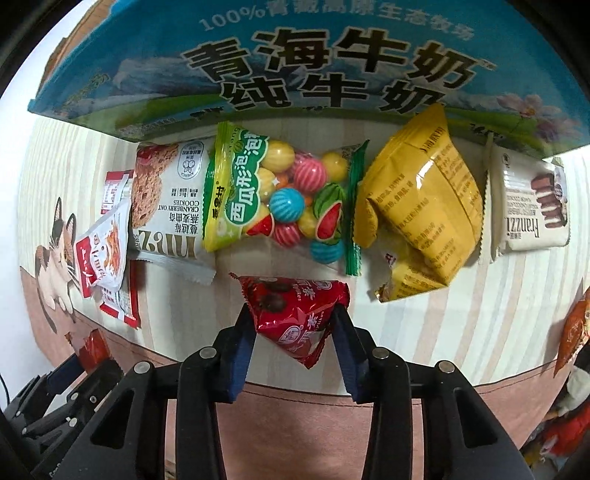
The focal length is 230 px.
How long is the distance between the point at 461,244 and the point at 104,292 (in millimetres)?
280

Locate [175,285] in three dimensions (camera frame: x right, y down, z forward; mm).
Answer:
(-89, 26, 153)

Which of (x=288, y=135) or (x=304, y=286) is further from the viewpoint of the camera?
(x=288, y=135)

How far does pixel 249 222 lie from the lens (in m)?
0.109

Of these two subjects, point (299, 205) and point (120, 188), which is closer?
point (299, 205)

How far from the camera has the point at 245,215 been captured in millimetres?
109

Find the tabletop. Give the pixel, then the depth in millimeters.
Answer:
(479,317), 122 millimeters

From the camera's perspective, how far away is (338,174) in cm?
11.1

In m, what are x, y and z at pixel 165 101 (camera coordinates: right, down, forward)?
(-0.071, -0.082, 0.091)

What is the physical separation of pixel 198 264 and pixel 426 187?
0.454ft

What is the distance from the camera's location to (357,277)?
133mm

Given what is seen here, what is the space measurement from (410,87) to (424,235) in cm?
6.8

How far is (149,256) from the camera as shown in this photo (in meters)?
0.144

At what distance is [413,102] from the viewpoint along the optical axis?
86mm

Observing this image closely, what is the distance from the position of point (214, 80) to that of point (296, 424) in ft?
0.792

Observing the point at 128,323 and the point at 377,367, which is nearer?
the point at 377,367

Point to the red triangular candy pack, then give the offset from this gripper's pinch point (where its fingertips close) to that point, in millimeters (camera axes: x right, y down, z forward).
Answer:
[295, 314], offset (0, -10, -36)

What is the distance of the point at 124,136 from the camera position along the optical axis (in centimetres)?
12.4

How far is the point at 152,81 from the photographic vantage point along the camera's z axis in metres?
0.068
